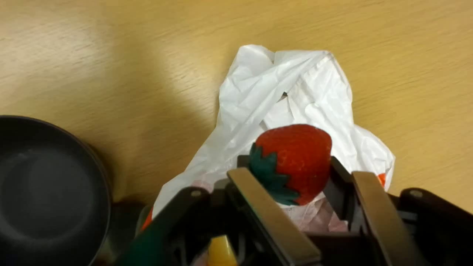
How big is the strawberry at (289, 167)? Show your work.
Actual size ≈ 4.5 cm
Edges: (287, 204), (292, 124)
Size in pixels = √((292 − 287)² + (204 − 124)²) = 80 px
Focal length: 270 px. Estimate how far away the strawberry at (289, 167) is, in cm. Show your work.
Depth = focal length × actual size / size in pixels = 270 × 4.5 / 80 = 15.2 cm
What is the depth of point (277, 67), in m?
0.274
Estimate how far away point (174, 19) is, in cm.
32.2
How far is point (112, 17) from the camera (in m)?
0.311
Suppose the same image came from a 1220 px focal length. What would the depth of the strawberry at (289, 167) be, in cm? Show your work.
Depth = focal length × actual size / size in pixels = 1220 × 4.5 / 80 = 68.6 cm
